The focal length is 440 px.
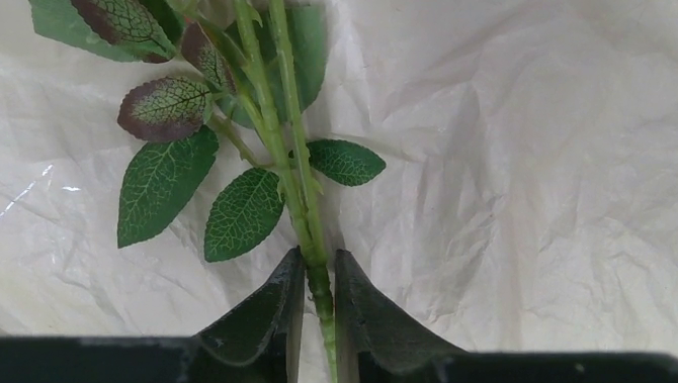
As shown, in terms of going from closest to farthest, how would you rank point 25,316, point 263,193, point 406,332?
point 406,332 < point 263,193 < point 25,316

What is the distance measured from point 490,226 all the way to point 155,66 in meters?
0.112

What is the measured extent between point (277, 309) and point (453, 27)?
0.299 ft

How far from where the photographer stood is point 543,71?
12.9 centimetres

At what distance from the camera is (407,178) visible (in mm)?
138

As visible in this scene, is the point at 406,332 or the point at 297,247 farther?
the point at 297,247

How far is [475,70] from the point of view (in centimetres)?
12.9

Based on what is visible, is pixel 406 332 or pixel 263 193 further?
pixel 263 193

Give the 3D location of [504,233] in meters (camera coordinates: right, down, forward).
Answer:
(0.053, 0.014, 0.143)

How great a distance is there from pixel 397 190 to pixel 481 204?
0.089 ft

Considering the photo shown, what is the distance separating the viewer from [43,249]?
0.138 m

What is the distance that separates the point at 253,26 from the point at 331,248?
0.234ft

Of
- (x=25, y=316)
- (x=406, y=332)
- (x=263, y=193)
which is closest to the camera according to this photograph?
(x=406, y=332)

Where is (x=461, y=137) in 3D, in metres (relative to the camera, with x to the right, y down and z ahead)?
(0.037, -0.016, 0.134)

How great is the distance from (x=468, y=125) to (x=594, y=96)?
0.124ft

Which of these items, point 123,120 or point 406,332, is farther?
point 123,120

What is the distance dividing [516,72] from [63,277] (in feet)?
0.518

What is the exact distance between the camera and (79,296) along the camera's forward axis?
0.145 meters

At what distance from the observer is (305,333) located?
15.3 cm

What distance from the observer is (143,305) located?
147mm

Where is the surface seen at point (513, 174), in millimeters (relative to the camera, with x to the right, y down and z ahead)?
(54, -5, 137)

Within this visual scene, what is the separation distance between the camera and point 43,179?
0.429ft

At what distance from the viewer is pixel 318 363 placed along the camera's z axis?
157mm
